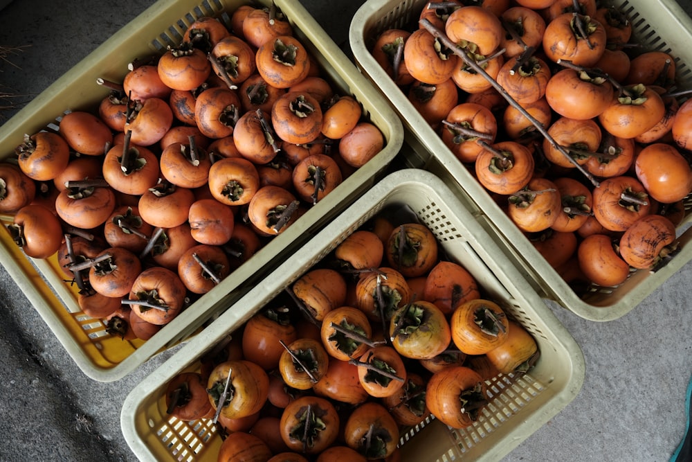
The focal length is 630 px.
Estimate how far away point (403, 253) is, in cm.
79.8
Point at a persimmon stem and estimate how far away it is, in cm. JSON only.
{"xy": [502, 93], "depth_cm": 71.9}
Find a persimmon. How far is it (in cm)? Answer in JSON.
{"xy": [632, 111], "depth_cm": 71.8}
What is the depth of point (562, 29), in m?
0.725
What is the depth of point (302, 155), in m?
0.786
